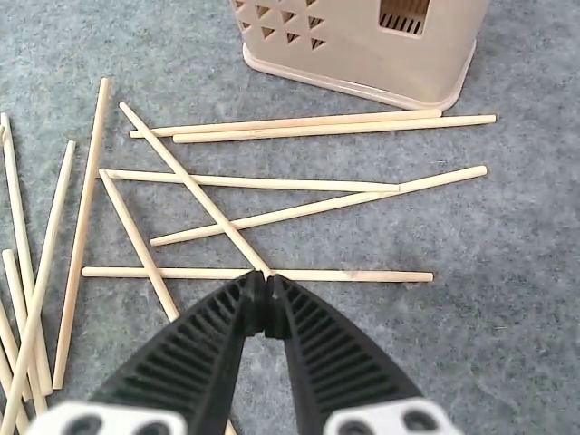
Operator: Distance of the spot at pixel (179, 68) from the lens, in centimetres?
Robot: Around 28.4 centimetres
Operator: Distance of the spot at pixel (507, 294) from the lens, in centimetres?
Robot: Around 20.7 centimetres
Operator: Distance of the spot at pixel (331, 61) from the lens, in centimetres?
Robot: Around 24.1 centimetres
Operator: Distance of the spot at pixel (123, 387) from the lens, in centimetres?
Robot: Around 8.3 centimetres
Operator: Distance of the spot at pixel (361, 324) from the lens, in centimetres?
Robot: Around 21.0 centimetres
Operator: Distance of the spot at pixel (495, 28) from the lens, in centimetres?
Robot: Around 26.5 centimetres
